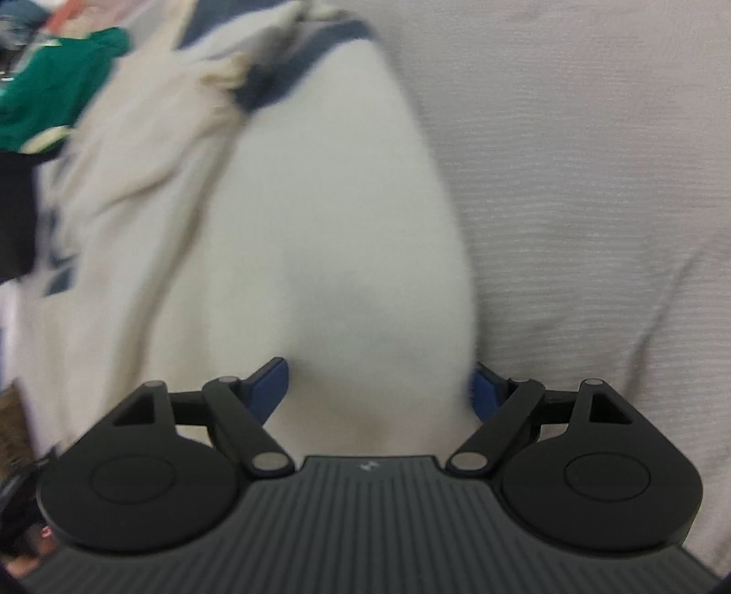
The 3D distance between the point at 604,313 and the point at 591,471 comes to 0.079 m.
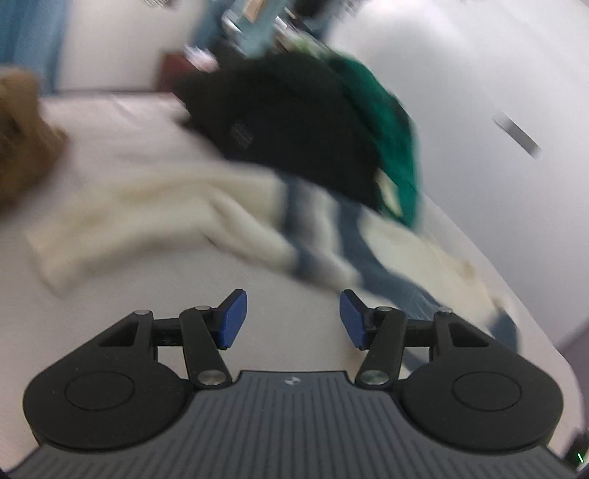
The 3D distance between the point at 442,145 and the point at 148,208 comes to 1.811 m.
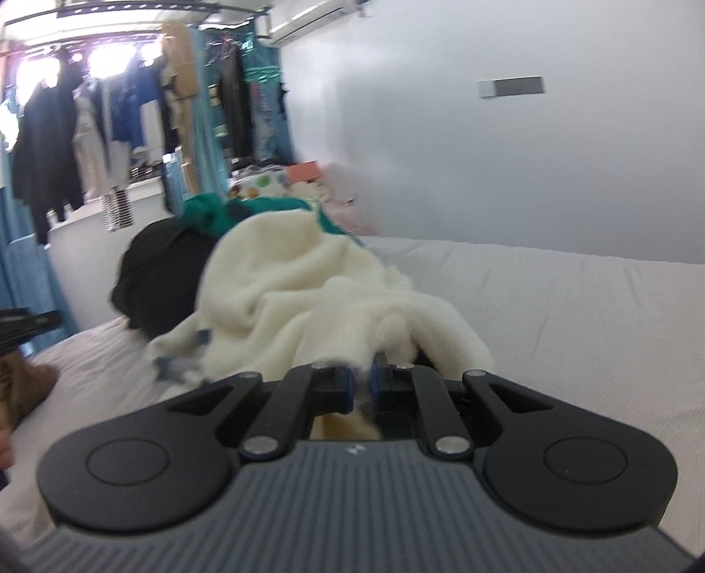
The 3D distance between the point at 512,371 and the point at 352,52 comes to 2.094 m.
